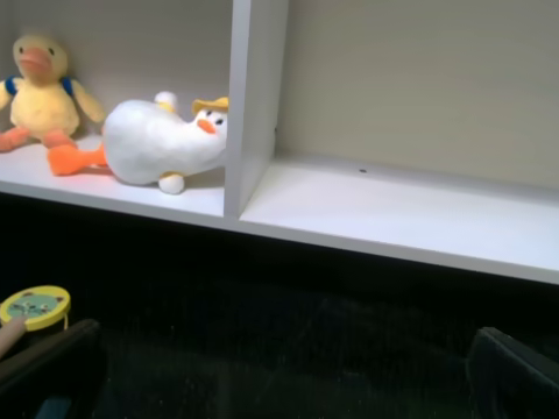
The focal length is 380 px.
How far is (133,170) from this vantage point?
1.136 feet

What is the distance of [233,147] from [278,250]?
0.597ft

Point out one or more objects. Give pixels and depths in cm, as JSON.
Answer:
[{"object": "white duck", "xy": [150, 142], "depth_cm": 33.2}, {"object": "shelf", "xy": [431, 221], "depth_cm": 34.2}]

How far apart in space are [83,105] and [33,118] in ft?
0.18

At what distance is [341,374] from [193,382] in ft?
0.37

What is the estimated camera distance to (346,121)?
0.44 m

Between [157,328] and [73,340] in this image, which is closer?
[73,340]

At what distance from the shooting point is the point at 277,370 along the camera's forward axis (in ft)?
0.96

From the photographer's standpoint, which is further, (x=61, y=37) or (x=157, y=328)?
(x=61, y=37)

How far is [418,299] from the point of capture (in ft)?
1.25

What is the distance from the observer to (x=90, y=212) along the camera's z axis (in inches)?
19.27

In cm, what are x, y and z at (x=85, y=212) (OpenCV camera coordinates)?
(-24.7, 0.4, 48.9)

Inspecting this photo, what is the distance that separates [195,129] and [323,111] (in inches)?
6.68

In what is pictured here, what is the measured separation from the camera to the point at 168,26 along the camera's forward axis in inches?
16.16

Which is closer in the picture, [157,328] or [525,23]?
[157,328]

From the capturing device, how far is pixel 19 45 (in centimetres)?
39.8

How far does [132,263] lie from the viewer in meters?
0.40

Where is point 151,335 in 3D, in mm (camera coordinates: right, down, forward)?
(-106, 105, 316)
